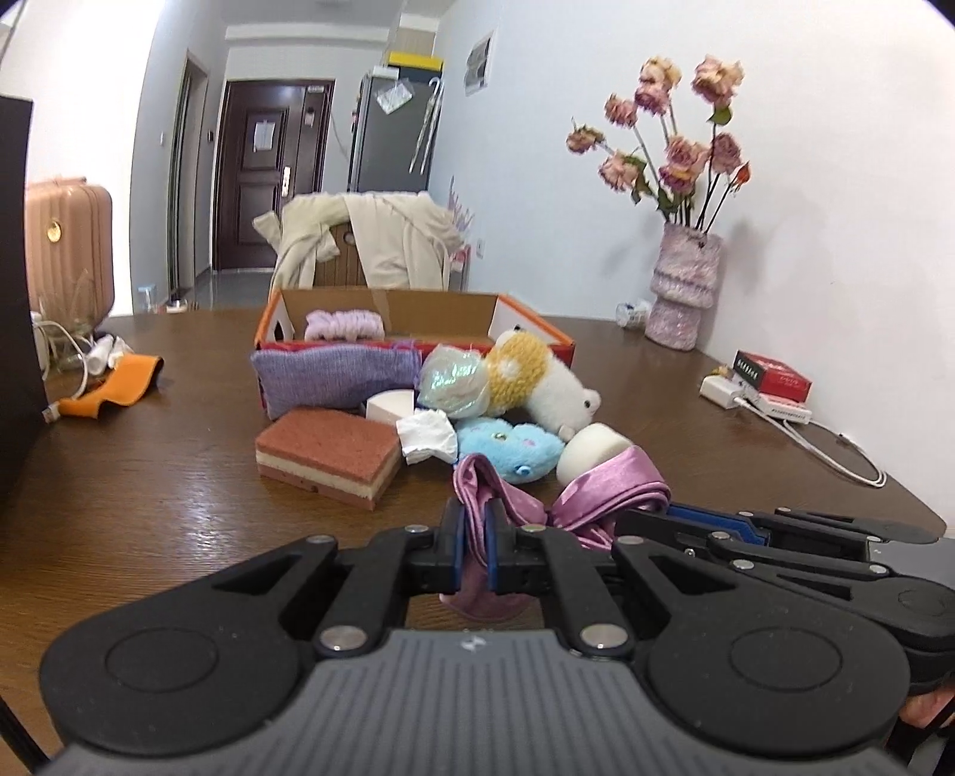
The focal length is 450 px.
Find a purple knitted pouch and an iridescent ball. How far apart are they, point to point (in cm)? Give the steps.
Purple knitted pouch: at (335, 375), depth ≈ 32.8 cm
Iridescent ball: at (455, 379), depth ≈ 33.1 cm
Difference in the image plane ≈ 9.2 cm
Depth difference = 33.1 − 32.8 = 0.3 cm
Total distance = √(difference in the image plane² + depth difference²) = √(9.2² + 0.3²) = 9.2 cm
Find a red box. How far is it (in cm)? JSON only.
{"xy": [773, 375], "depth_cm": 54.8}
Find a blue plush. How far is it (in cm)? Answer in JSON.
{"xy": [510, 445], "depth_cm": 32.4}
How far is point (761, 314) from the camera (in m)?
0.672
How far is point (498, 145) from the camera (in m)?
1.719
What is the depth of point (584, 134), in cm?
76.8
